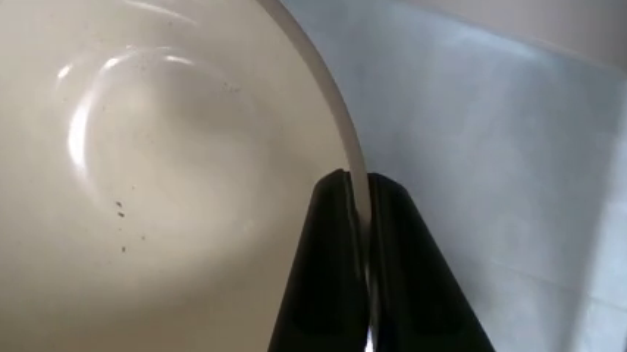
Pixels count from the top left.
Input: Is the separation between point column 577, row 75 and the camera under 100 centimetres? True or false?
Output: True.
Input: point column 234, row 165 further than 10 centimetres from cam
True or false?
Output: True.
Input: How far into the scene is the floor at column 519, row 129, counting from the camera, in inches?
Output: 23.0 inches, roughly.
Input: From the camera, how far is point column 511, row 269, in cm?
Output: Looks like 60.6 centimetres.
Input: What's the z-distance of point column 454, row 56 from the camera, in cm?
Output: That's 58.1 centimetres.
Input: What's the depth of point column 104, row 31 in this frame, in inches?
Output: The camera is 6.4 inches from point column 104, row 31.
